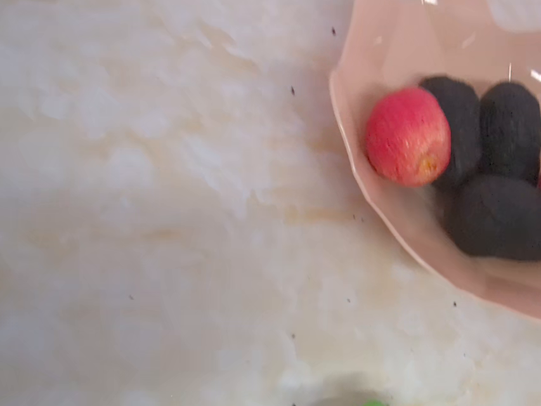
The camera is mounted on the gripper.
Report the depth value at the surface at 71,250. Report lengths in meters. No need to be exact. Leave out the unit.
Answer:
0.25
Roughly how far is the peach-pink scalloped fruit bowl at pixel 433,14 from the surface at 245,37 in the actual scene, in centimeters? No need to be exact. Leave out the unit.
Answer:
15
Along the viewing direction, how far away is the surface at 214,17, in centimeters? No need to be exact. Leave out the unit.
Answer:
34
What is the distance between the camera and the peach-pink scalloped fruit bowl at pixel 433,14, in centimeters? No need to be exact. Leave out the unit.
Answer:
33
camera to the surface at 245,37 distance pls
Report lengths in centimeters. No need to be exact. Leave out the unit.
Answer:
34
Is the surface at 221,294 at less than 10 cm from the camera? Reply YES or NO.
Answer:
NO
